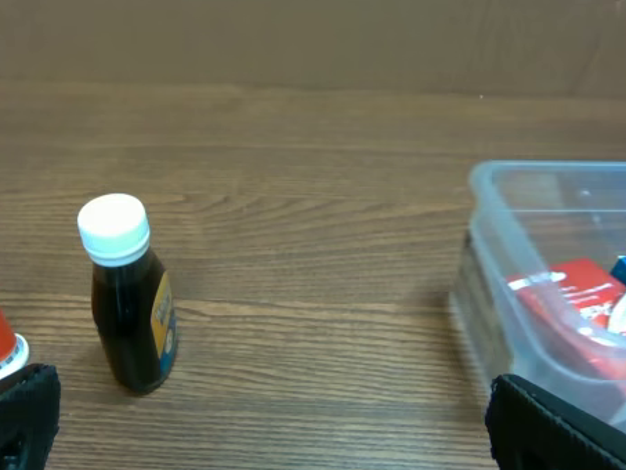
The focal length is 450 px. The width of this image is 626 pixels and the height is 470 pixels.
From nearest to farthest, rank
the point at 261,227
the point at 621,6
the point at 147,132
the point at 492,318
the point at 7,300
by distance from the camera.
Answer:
the point at 492,318, the point at 7,300, the point at 261,227, the point at 147,132, the point at 621,6

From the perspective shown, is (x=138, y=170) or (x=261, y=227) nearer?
(x=261, y=227)

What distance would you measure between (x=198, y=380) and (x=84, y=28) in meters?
0.478

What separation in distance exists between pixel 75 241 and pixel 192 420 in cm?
18.3

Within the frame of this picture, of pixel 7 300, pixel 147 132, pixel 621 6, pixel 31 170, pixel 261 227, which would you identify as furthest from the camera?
pixel 621 6

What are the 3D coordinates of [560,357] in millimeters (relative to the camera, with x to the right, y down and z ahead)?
(104, 52, 198)

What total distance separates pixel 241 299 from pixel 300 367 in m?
0.065

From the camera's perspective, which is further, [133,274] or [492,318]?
[492,318]

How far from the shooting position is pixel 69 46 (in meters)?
0.534

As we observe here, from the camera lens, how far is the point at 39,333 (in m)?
0.269

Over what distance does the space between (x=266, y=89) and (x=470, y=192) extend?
294 mm

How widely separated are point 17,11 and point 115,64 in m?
0.123

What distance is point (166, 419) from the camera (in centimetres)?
23.7

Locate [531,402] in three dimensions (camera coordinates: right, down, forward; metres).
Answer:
(0.039, 0.030, 0.084)

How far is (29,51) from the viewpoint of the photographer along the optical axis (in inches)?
21.08

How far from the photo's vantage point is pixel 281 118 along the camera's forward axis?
0.518 m

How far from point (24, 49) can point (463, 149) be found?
1.790 feet

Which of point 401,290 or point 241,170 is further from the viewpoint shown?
point 241,170

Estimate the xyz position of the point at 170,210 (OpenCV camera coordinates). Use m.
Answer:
(-0.122, -0.021, 0.373)

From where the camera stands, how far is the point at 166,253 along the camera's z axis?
1.094 ft

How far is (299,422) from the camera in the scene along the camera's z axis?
244 mm

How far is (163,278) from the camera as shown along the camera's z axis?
0.743ft

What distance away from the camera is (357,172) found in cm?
44.1
